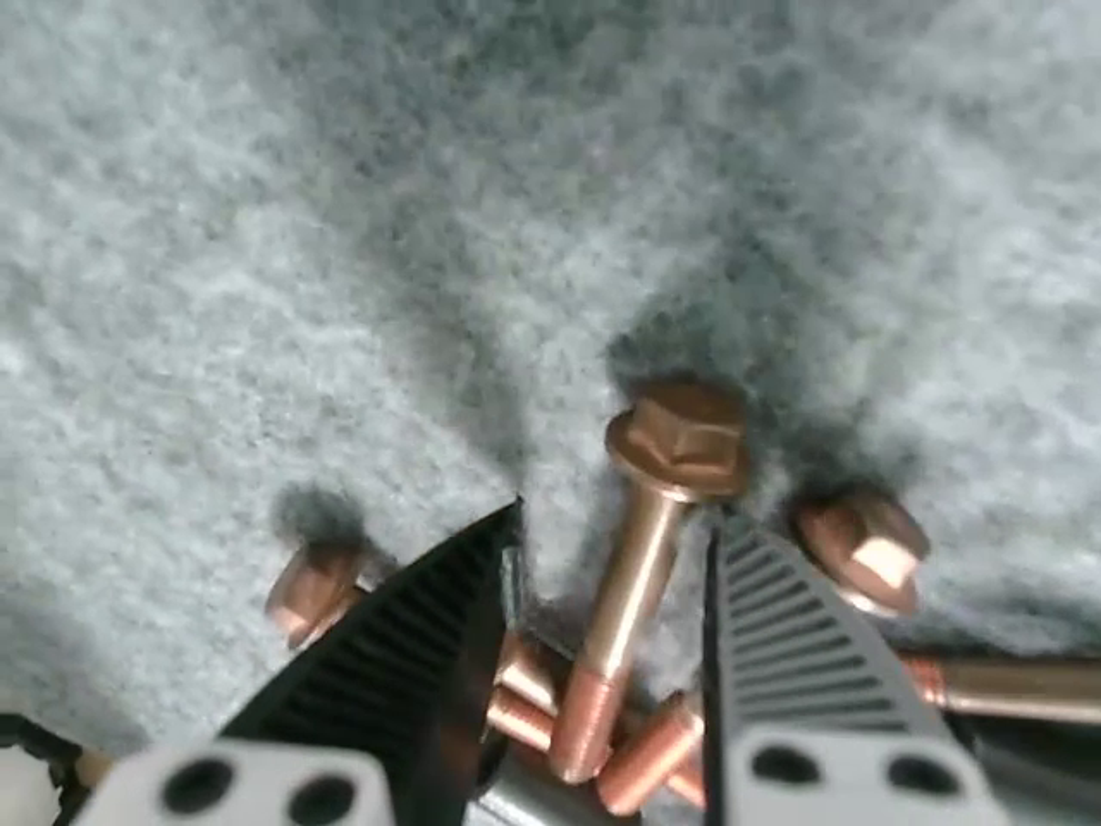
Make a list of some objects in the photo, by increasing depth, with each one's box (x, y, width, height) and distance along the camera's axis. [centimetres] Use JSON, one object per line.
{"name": "copper hex flange bolt", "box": [549, 380, 199, 403], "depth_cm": 10.0}
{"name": "copper hex flange bolt", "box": [795, 490, 134, 126], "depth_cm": 10.3}
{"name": "copper hex flange bolt", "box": [900, 654, 201, 70], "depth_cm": 11.4}
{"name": "copper hex flange bolt", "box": [265, 546, 101, 103], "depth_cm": 12.8}
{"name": "copper hex flange bolt", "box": [595, 692, 110, 124], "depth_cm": 12.8}
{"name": "silver metal cylinder", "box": [477, 742, 165, 84], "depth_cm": 15.0}
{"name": "copper hex flange bolt", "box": [74, 750, 40, 40], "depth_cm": 20.7}

